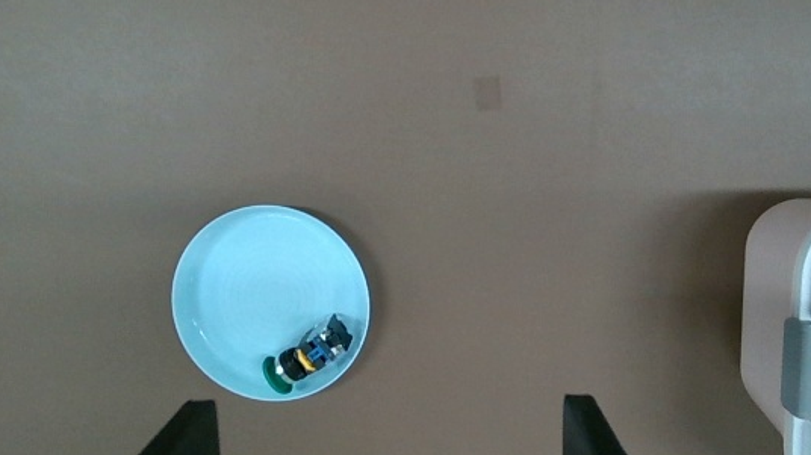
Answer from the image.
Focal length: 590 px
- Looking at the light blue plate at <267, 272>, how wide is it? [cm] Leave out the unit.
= 18.1
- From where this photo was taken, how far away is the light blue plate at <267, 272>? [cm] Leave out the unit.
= 54.9
